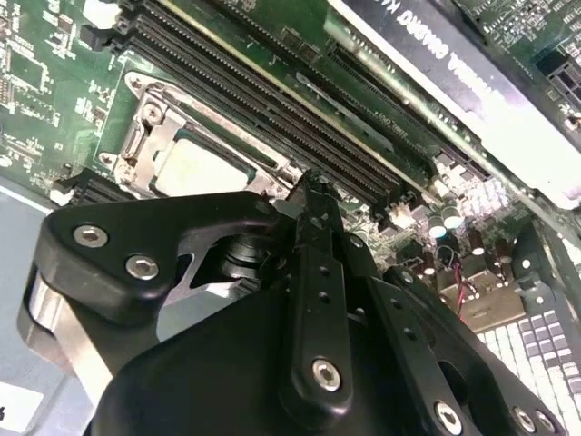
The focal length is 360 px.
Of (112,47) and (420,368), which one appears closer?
(420,368)

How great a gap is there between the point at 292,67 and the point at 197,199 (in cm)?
6.6

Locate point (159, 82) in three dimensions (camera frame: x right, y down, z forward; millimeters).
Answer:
(-56, -58, 156)

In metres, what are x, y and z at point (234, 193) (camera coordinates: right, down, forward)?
(-0.016, -0.007, 0.108)

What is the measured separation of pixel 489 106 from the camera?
7.2 centimetres

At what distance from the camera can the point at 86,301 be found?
68 millimetres

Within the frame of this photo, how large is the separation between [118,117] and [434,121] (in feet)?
0.504

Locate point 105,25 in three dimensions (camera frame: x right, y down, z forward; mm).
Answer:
(-64, -67, 125)

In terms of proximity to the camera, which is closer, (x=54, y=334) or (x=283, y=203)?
(x=54, y=334)

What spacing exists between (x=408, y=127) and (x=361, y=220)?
0.198 ft

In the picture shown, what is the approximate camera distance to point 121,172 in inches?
7.53

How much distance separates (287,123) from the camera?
15.8 centimetres

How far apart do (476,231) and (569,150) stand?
0.401ft

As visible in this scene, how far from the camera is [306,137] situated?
162mm

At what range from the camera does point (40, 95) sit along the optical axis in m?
0.173

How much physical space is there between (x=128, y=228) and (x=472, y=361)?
0.088 metres

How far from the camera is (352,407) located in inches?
2.58

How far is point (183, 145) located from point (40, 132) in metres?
0.085

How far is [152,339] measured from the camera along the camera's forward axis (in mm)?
70

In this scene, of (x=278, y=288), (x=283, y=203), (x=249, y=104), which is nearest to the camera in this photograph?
(x=278, y=288)

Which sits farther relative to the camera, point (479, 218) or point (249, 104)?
point (479, 218)

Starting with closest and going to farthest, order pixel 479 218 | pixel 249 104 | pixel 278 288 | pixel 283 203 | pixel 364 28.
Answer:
1. pixel 364 28
2. pixel 278 288
3. pixel 283 203
4. pixel 249 104
5. pixel 479 218

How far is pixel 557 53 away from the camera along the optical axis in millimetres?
123
